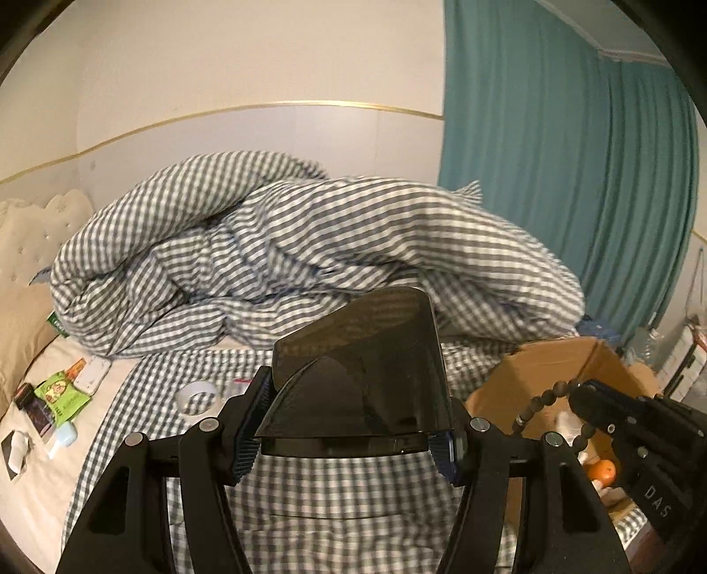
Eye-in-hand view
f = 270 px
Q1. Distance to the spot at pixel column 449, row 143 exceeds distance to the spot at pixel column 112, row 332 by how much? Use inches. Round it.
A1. 30 in

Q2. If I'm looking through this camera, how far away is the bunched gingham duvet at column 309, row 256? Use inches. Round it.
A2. 18 in

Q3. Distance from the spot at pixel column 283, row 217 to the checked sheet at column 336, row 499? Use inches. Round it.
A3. 17 in

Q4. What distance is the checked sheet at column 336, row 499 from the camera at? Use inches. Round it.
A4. 11 in

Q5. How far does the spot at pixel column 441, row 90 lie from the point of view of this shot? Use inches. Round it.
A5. 39 in

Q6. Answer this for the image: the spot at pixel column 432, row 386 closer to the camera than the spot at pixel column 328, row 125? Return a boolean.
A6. true

